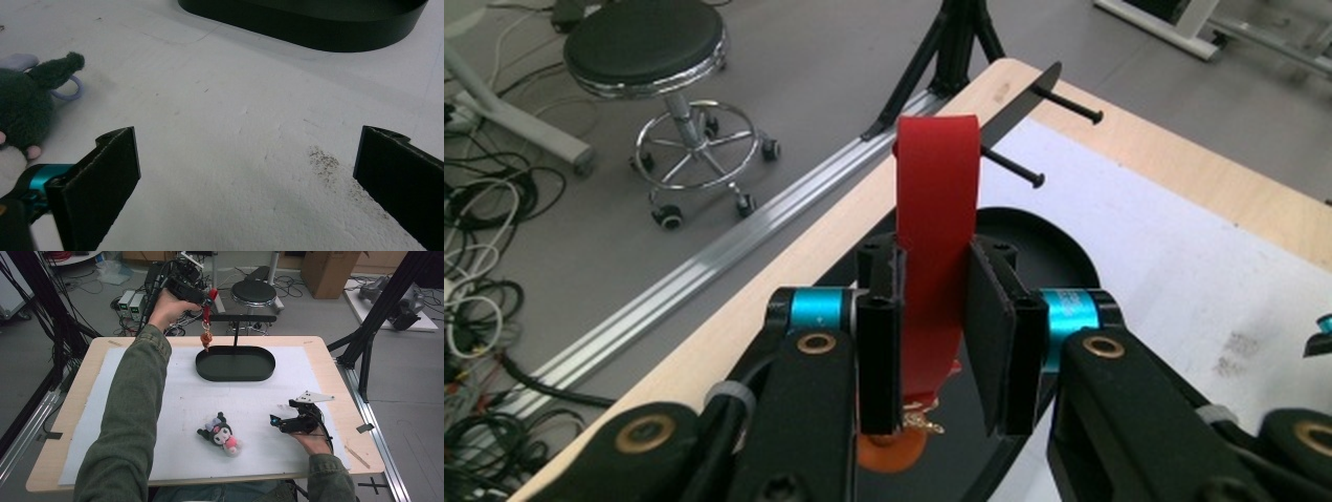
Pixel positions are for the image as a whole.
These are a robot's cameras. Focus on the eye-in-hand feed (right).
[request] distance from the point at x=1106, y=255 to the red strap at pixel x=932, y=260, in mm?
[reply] roughly 394 mm
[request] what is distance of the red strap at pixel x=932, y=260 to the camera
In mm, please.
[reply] roughly 102 mm
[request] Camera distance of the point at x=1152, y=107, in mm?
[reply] roughly 1516 mm
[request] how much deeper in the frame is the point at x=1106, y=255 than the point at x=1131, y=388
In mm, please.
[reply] roughly 378 mm
